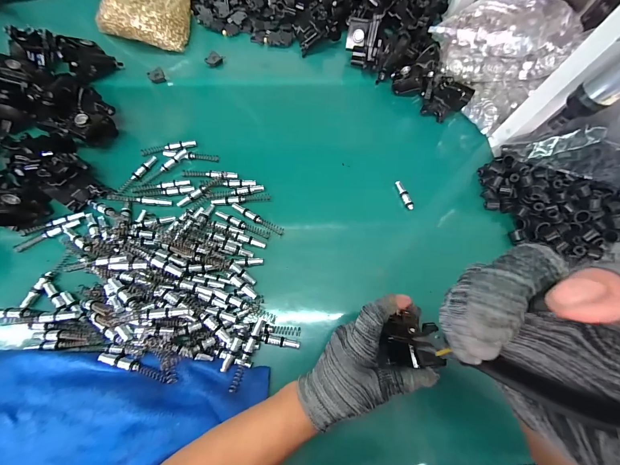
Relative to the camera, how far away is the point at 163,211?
402mm

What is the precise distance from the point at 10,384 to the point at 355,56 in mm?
705

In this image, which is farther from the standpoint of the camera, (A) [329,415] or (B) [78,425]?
(B) [78,425]

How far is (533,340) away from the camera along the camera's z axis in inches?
5.53

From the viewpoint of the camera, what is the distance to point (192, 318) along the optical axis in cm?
33.4

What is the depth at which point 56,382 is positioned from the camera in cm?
31.3

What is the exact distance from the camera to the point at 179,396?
1.010 feet

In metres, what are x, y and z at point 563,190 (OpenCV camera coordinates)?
(0.362, -0.059, 0.381)

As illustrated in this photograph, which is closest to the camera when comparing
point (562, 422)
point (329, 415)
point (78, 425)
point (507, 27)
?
point (562, 422)

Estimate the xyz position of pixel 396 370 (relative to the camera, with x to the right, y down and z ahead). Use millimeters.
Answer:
(84, 134, 261)

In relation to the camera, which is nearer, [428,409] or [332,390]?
[332,390]

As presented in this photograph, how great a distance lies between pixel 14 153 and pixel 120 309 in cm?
28.7

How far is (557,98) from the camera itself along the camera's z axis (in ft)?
1.169

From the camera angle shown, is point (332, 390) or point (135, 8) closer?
point (332, 390)

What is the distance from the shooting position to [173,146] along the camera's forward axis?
0.440 meters

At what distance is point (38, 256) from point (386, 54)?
0.712 metres

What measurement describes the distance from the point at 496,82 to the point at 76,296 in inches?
28.28

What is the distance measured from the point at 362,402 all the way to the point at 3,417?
40.2 cm

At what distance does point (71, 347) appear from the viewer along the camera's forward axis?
13.07 inches

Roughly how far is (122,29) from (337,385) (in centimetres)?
69.6

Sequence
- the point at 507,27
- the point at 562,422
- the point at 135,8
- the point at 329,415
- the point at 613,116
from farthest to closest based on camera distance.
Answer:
the point at 135,8 > the point at 507,27 > the point at 613,116 > the point at 329,415 > the point at 562,422

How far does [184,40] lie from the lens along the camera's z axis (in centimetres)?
51.9

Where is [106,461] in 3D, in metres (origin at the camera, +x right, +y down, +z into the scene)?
(-0.220, 0.247, 0.288)
